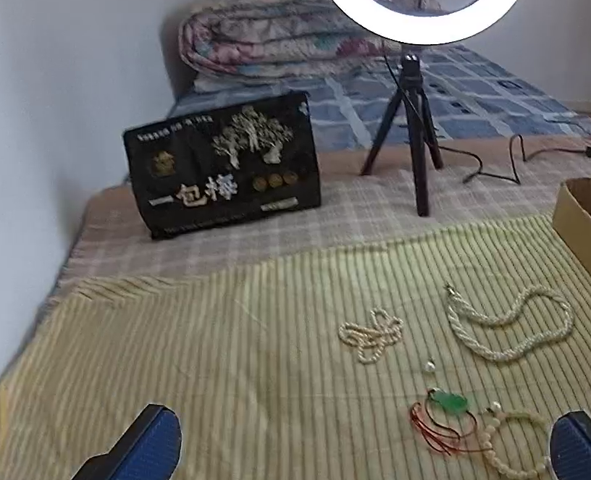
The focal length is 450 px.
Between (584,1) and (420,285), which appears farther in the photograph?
(584,1)

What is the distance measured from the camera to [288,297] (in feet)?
1.435

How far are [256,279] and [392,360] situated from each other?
17.4 centimetres

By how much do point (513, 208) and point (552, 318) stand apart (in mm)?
203

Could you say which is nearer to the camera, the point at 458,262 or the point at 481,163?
the point at 458,262

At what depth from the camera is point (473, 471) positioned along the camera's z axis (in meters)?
0.262

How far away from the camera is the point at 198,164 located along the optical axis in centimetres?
53.7

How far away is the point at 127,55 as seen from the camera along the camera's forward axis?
2.829 feet

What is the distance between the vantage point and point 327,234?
1.704ft

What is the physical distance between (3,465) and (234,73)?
1.105 m

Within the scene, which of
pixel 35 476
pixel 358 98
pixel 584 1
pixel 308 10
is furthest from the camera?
pixel 584 1

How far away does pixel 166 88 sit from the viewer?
1150 millimetres

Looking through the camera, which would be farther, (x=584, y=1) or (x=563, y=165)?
(x=584, y=1)

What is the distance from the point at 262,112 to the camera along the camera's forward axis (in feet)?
1.735

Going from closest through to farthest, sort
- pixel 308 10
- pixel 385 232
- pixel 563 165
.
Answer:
pixel 385 232 → pixel 563 165 → pixel 308 10

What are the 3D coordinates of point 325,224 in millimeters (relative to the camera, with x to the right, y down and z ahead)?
(36, -19, 542)

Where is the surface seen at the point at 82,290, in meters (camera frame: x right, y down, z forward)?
(-0.248, 0.052, 0.472)

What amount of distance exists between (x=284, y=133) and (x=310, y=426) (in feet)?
1.158

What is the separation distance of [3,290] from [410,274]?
0.440 metres

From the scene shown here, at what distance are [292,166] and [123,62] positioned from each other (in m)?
0.543

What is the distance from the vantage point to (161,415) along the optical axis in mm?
100

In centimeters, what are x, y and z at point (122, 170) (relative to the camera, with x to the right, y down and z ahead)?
(-33.4, -13.7, 81.1)

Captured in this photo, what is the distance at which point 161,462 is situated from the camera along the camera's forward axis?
0.096 m
